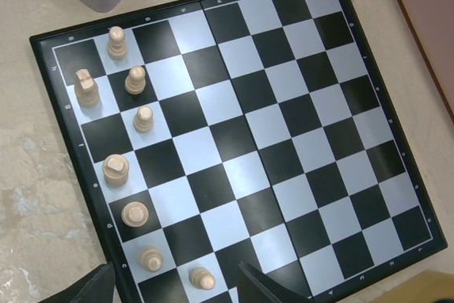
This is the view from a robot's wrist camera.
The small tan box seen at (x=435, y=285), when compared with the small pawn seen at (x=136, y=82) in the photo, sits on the right.
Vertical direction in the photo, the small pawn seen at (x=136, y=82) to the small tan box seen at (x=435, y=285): down.
